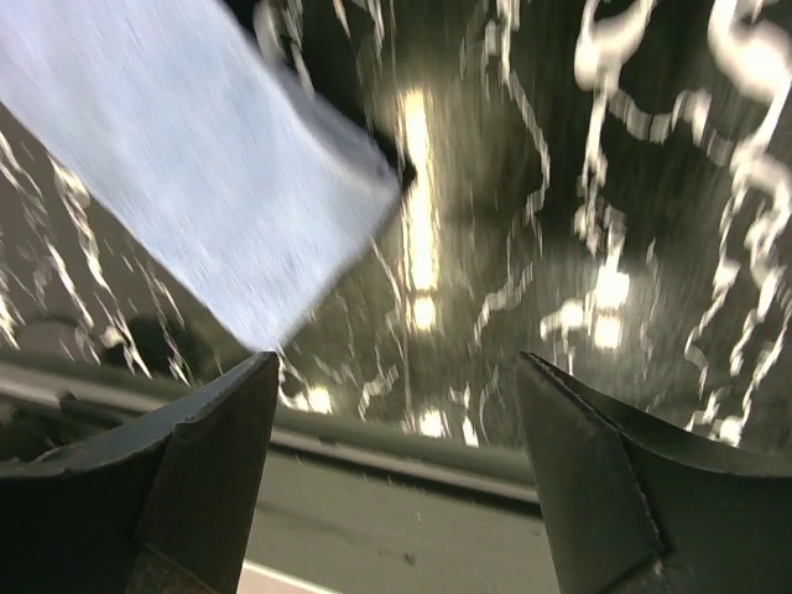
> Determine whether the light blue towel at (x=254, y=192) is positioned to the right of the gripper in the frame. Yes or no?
no
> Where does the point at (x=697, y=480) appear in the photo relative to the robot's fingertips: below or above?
The point at (x=697, y=480) appears below the robot's fingertips in the photo.
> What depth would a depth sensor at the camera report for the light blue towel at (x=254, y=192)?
The camera is 214 millimeters from the light blue towel at (x=254, y=192).
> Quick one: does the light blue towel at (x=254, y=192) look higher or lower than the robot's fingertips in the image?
In the image, the light blue towel at (x=254, y=192) appears higher than the robot's fingertips.
